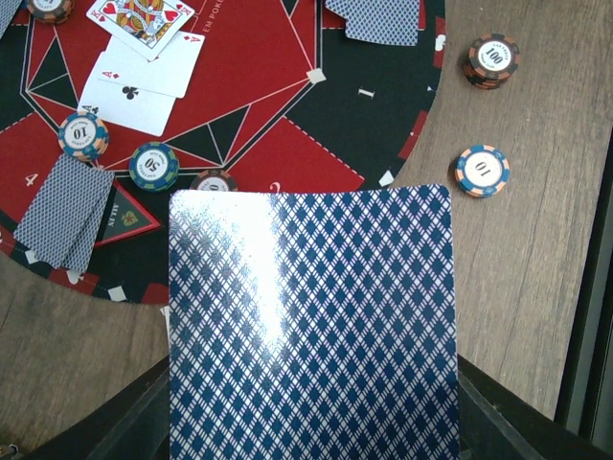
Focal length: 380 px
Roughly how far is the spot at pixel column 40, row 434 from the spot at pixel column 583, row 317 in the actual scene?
17.1 inches

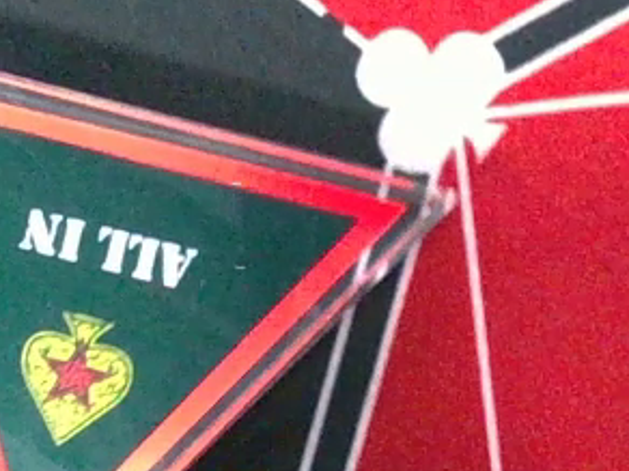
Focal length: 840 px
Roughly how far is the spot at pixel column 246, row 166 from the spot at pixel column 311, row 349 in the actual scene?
0.9 inches

